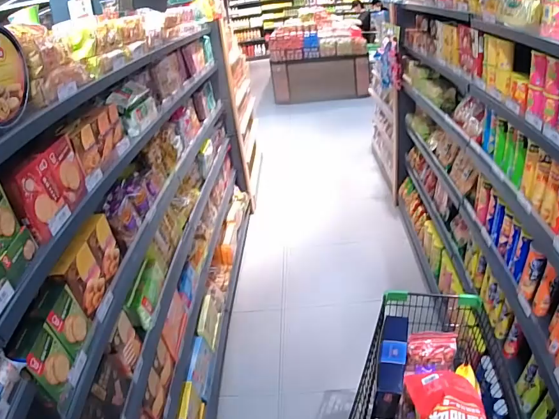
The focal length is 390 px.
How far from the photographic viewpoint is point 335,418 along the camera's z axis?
159.0cm

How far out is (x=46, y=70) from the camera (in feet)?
2.844

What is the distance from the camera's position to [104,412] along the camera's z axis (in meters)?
0.906

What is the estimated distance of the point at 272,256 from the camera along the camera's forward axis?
264.4 centimetres

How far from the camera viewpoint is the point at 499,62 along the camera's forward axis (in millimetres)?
1165

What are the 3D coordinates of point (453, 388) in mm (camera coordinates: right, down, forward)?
(476, 484, 923)

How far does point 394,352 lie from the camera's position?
3.546ft

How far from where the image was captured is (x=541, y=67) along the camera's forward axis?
3.024 feet

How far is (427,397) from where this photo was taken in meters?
0.933

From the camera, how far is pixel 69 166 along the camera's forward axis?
0.949 m
